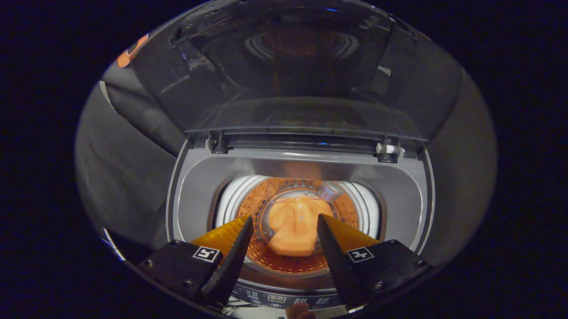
What depth would a depth sensor at the camera report for the surface at (x=360, y=108)?
(A) 0.060 m (B) 0.118 m (C) 0.233 m
(B)
What's the camera depth reading for the lid at (x=293, y=66)?
(A) 0.088 m (B) 0.062 m (C) 0.044 m
(A)
What's the z-distance of the open washing machine at (x=191, y=199) from the camera?
(A) 0.069 m (B) 0.043 m (C) 0.179 m (D) 0.111 m
(C)
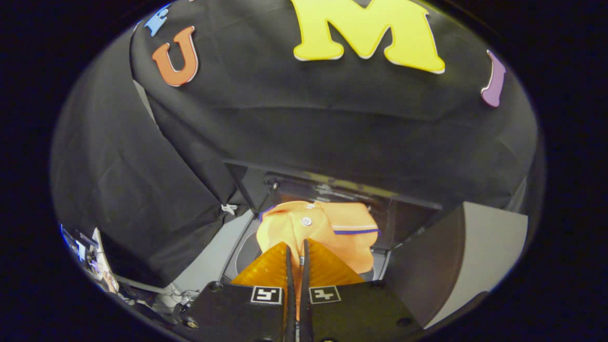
What depth would a depth sensor at the camera report for the booth wall at (x=300, y=126)?
(A) 0.539 m (B) 0.145 m (C) 0.280 m (D) 1.039 m
(A)
What's the camera depth reading for the washing machine at (x=212, y=261)?
(A) 0.882 m (B) 0.409 m
(A)
What's the z-distance of the surface at (x=306, y=272) from the camera?
(A) 0.062 m (B) 0.031 m (C) 0.044 m (D) 0.088 m
(D)
